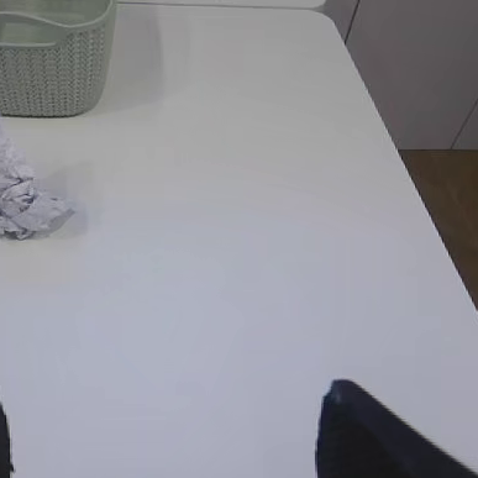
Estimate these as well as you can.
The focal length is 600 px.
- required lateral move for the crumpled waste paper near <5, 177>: left
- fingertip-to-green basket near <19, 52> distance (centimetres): 41.3
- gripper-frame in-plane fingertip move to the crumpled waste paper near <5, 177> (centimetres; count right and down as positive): -9.7, 3.5
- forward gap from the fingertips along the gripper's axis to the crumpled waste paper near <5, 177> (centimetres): 29.5
